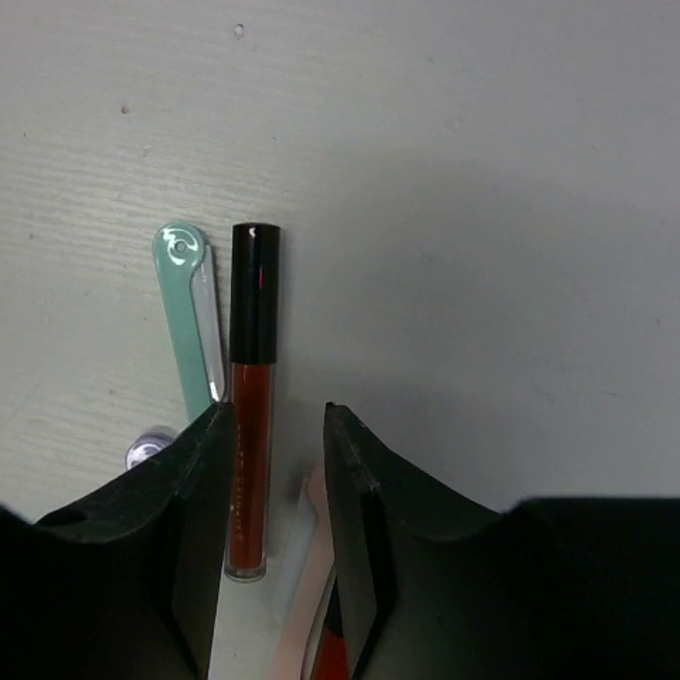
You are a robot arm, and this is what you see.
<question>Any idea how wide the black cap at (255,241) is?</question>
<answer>0.5 inches</answer>
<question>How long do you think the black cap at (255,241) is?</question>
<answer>1.5 inches</answer>
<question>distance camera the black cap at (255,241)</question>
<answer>5.9 inches</answer>
